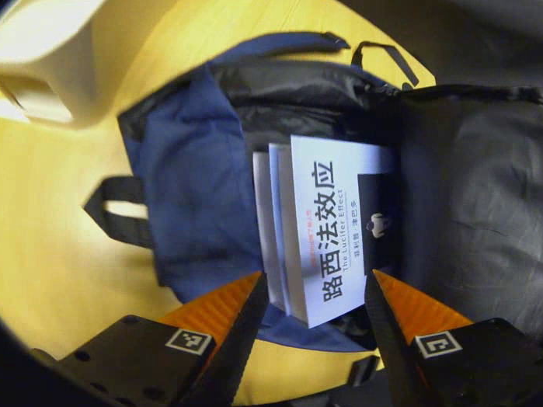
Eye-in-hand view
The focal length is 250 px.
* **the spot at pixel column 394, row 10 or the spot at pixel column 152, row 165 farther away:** The spot at pixel column 394, row 10.
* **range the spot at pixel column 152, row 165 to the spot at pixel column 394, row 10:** 47.8 cm.
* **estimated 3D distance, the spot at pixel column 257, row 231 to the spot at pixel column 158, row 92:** 16.7 cm.
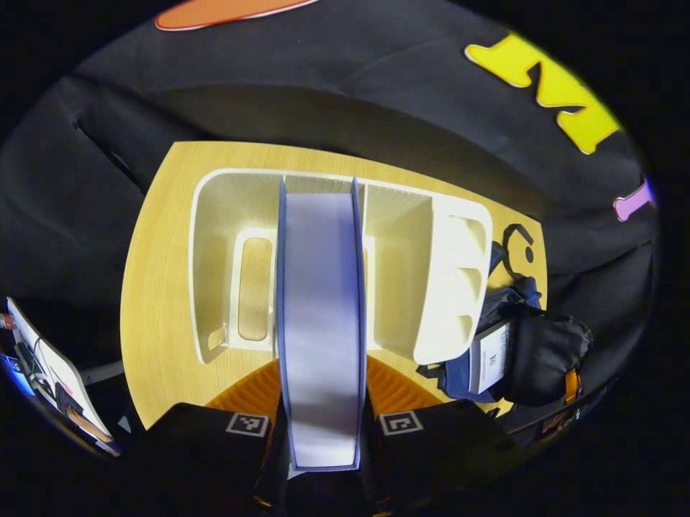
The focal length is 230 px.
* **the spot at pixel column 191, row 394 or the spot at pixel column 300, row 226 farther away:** The spot at pixel column 191, row 394.
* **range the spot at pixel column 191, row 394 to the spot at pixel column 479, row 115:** 73.1 cm.
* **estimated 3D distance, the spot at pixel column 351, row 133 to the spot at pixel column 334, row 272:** 36.0 cm.
